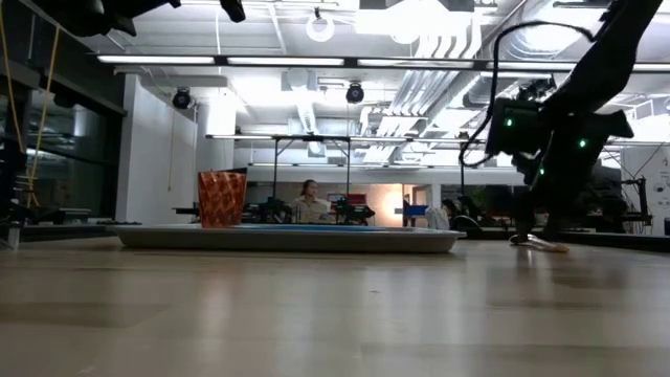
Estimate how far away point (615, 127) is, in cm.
39.2
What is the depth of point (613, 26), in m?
0.414
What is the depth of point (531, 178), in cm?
49.6
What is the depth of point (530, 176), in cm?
49.4
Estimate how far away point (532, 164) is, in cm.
49.0
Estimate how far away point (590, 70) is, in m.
0.400
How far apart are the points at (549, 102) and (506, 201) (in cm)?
13.7
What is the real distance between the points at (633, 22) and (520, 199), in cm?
24.7
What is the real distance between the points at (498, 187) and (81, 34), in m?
0.589
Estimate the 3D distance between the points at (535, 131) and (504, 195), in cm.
10.1
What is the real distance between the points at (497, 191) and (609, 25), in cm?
23.8
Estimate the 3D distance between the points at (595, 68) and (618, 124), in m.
0.069
